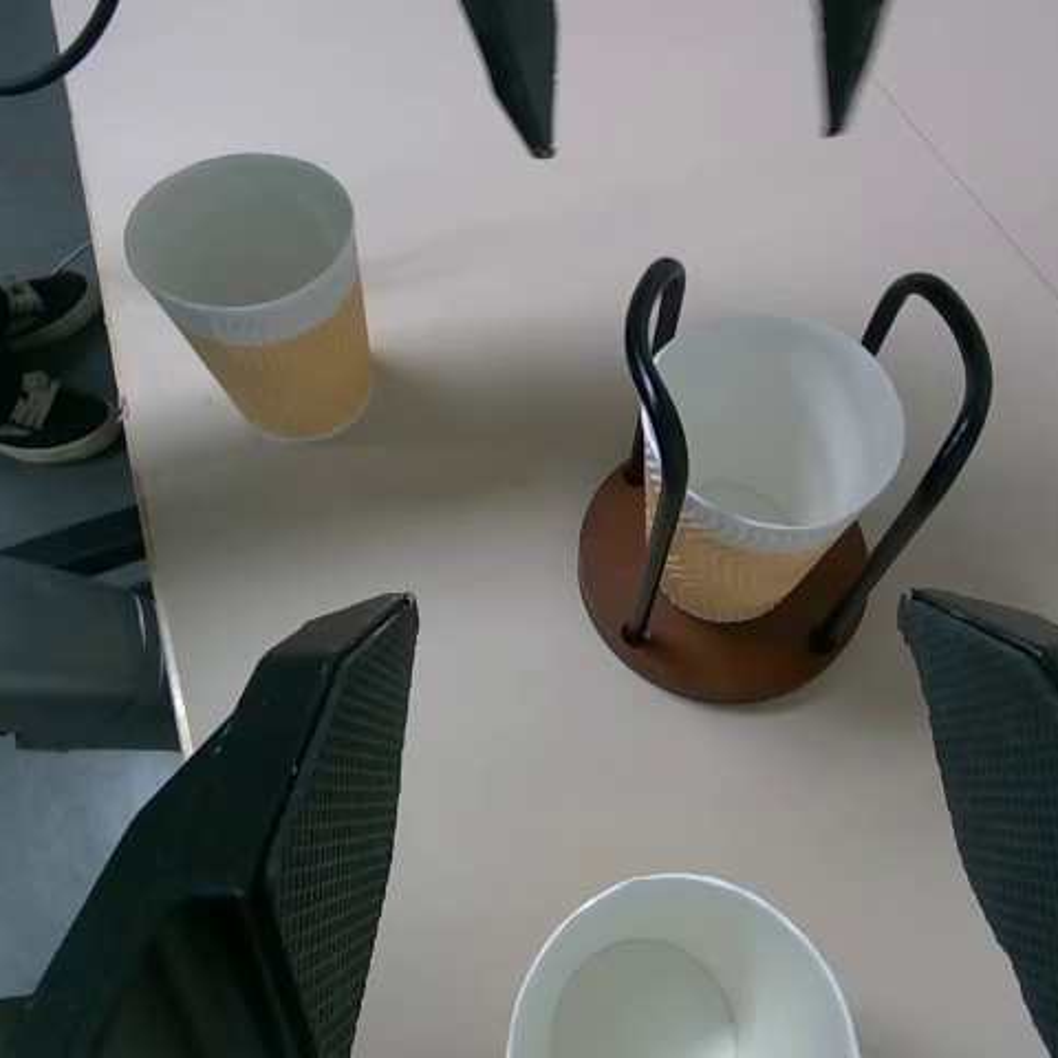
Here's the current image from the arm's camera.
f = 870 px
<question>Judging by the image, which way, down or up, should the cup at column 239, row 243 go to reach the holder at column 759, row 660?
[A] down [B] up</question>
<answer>[A] down</answer>
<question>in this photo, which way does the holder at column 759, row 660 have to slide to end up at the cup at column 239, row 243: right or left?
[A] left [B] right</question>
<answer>[A] left</answer>
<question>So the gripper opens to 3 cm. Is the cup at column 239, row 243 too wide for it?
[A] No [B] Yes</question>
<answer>[B] Yes</answer>
